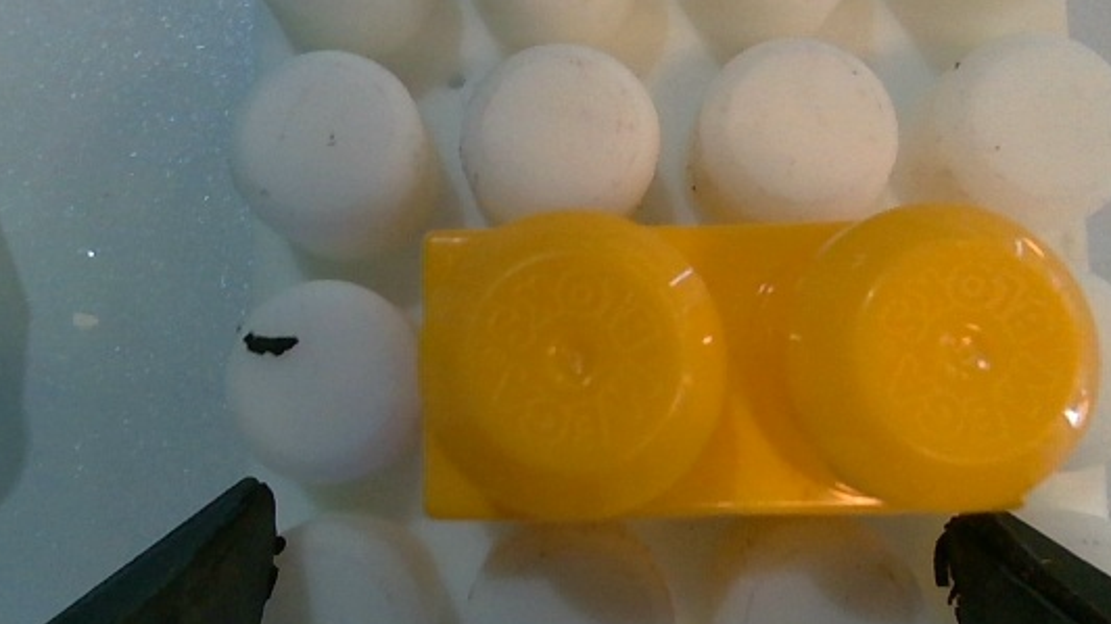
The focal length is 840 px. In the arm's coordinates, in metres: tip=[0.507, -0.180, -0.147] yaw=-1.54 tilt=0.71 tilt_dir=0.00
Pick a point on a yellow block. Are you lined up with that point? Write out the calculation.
Yellow block: pixel (899, 360)
Going straight down, the gripper lands at: (605, 516)
Error right in the image ≈ 0.020 m
Error up in the image ≈ 0.014 m
Image right, in the arm's axes = (cos(yaw), sin(yaw)) = (cos(-1.54), sin(-1.54)) = (0.031, -1.000)
Image up, in the arm's axes = (-sin(yaw), cos(yaw)) = (1.000, 0.031)
Move = error right * image right + error up * image up = 0.020 * (0.031, -1.000) + 0.014 * (1.000, 0.031) = (0.015, -0.020) m
Target = tip + move = (0.507, -0.180) + (0.015, -0.020) = (0.522, -0.200) m
Distance to move = sqrt(0.015^2 + (-0.020)^2) = 0.025 m
Lined up (within 0.02 m)? 0.025 >= 0.02, so no
